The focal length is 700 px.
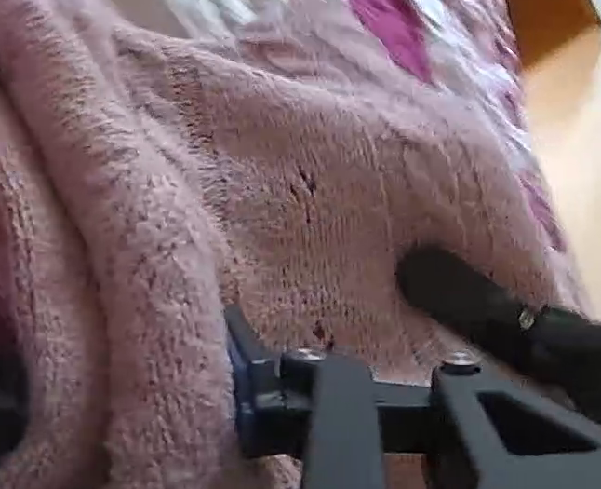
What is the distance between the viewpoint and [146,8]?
32.7 centimetres

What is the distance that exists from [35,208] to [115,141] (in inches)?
0.79

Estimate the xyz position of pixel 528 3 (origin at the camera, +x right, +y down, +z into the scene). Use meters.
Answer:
(0.849, -0.817, 2.299)

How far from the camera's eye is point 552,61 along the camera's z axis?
87.27 inches

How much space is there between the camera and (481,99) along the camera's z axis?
887 mm

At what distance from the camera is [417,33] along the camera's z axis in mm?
766

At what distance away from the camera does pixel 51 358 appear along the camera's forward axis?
10.8 centimetres

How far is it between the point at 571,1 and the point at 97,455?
8.021 feet

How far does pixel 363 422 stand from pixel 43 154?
0.270ft

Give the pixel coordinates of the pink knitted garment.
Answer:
(234,154)

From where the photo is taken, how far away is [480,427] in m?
0.086

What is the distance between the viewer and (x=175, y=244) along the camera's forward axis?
12.1cm

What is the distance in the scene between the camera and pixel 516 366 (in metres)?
0.193

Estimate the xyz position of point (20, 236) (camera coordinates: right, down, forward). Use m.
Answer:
(-0.050, -0.001, 0.118)
